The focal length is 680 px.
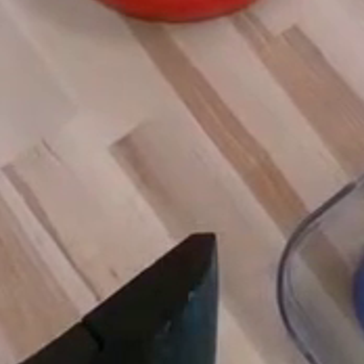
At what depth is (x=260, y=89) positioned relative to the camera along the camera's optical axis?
0.34 m

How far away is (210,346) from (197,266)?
0.01 meters

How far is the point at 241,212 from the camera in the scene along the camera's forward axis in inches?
13.21

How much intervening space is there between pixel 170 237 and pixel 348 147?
0.326ft

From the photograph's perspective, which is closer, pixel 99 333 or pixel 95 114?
pixel 99 333

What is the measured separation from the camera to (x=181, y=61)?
1.121 ft

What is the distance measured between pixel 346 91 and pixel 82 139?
5.29 inches

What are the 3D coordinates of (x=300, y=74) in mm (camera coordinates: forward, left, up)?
(339, -61, 55)

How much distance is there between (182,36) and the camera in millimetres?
343

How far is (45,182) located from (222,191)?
8.7 centimetres

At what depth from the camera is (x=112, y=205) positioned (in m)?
0.34

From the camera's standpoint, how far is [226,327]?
332 millimetres

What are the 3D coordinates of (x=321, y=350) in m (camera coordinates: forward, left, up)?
(0.329, -0.069, -0.082)

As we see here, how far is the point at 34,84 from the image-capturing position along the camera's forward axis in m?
0.34

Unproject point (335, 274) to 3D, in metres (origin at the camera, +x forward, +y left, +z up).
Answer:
(0.331, -0.077, -0.046)

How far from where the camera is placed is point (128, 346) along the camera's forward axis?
7.1cm

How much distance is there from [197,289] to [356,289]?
0.25 m

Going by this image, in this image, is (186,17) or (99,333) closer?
(99,333)

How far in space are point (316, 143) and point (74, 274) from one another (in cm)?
13.5

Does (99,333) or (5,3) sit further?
(5,3)

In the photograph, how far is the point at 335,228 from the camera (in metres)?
0.33
